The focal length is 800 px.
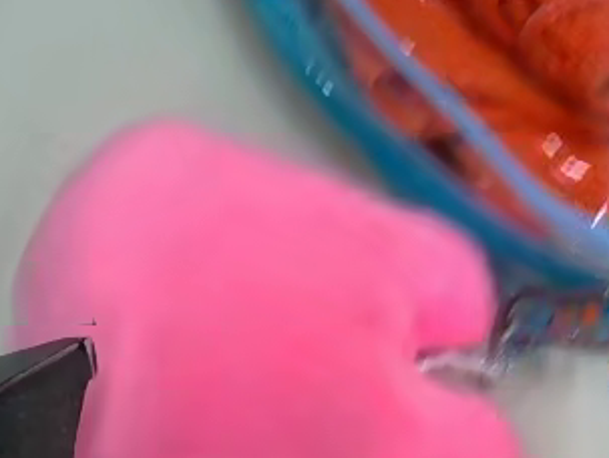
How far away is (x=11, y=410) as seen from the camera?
0.255 feet

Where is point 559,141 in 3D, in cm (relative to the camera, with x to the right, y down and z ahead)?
(5.5, -1.9, 17.2)

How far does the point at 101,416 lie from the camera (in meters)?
0.11

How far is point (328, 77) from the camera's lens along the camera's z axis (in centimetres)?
18.2

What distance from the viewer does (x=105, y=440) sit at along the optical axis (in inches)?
4.20

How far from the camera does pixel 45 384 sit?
0.09 metres

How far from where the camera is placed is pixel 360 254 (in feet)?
0.44

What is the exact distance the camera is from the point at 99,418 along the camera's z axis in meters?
0.11

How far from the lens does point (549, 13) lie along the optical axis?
0.567ft

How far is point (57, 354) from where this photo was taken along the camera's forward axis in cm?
9.4
